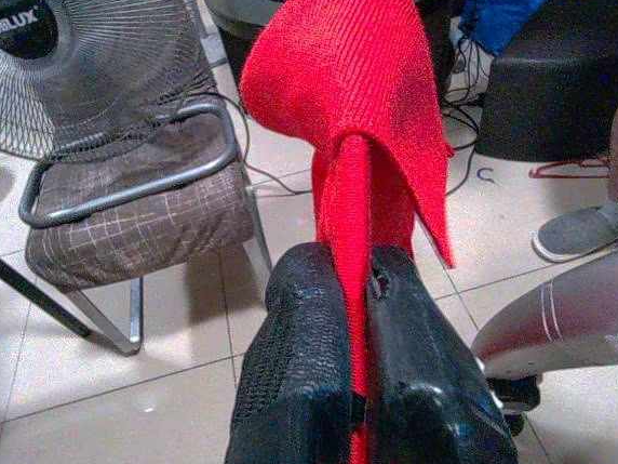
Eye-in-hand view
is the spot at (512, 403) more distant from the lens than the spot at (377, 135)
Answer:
Yes
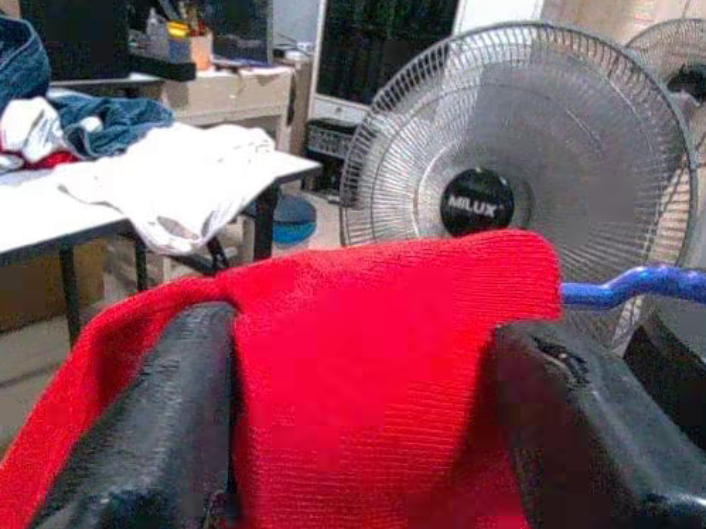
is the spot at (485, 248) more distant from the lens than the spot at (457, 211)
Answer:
No
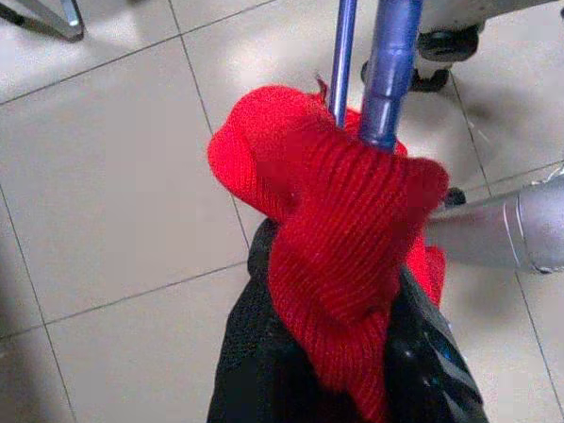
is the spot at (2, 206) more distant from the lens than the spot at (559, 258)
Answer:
Yes
